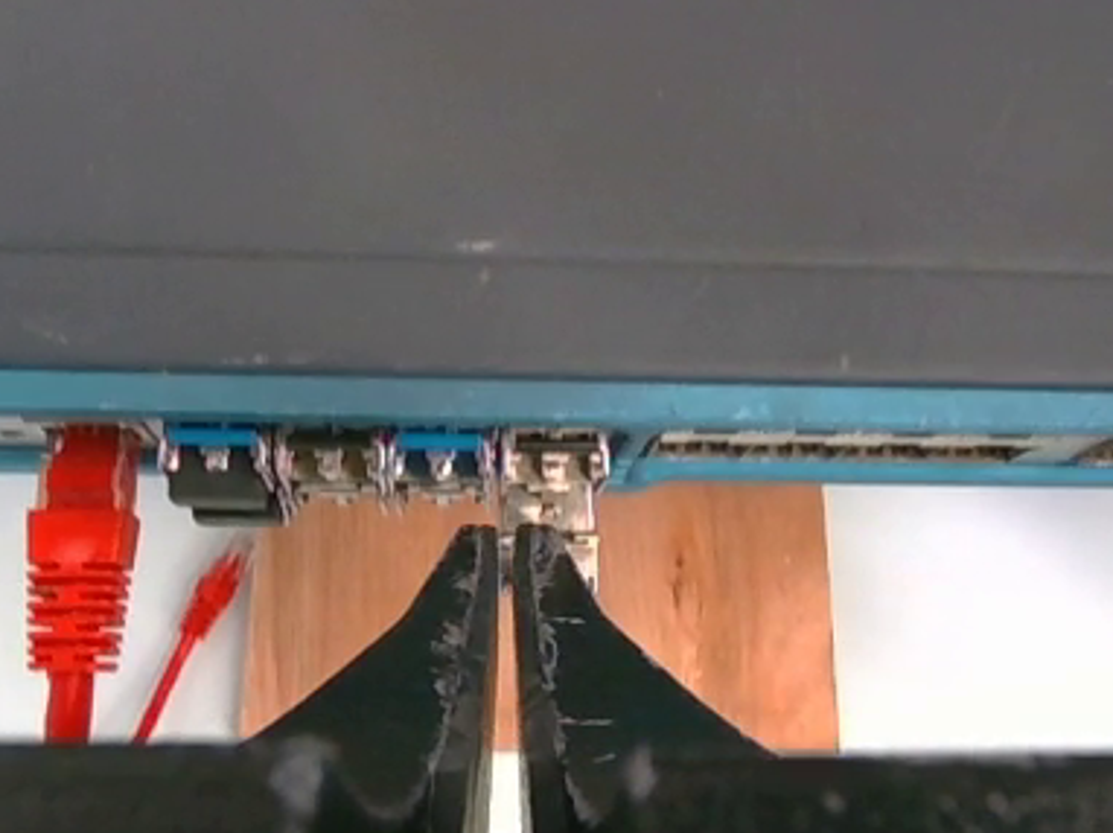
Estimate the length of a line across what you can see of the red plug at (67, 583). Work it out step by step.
Physical span ≈ 1.3 cm
Opposite edges: (30, 583), (126, 583)
Span in pixels = 126 - 30 = 96 px
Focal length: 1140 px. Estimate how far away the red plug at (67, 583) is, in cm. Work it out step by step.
Distance = focal length * physical span / span in pixels = 1140 * 1.3 / 96 = 15.4 cm
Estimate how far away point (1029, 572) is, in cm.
45.1
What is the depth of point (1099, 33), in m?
0.160
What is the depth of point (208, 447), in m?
0.146
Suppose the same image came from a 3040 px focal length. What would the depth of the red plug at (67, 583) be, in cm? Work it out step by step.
Distance = focal length * physical span / span in pixels = 3040 * 1.3 / 96 = 41.2 cm
